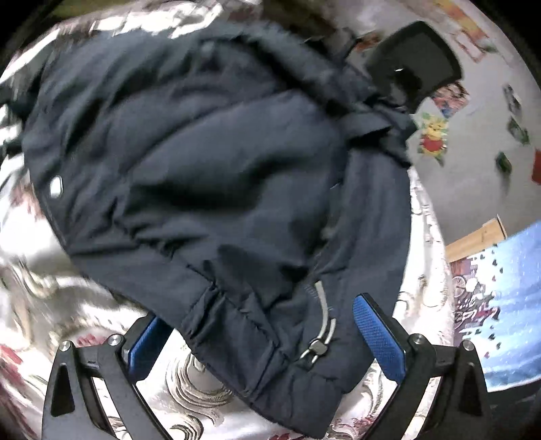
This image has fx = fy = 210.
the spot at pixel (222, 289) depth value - 11 centimeters
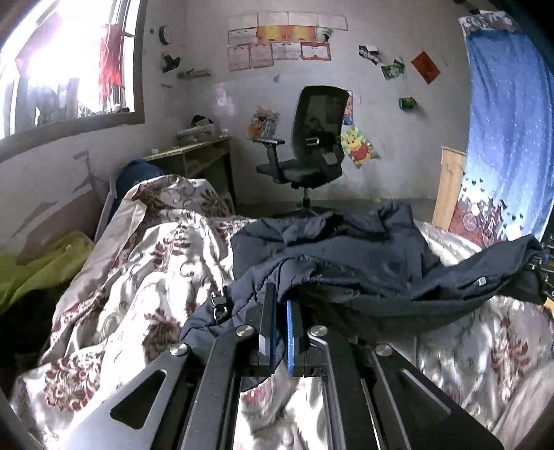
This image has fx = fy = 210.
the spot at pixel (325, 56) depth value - 140 centimeters
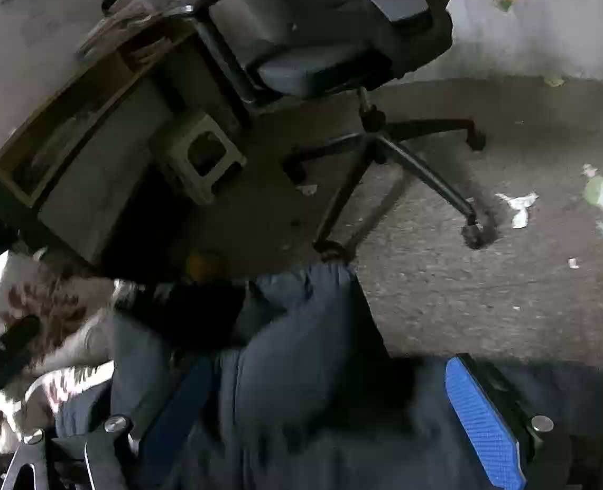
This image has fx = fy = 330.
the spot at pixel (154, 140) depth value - 116 centimeters
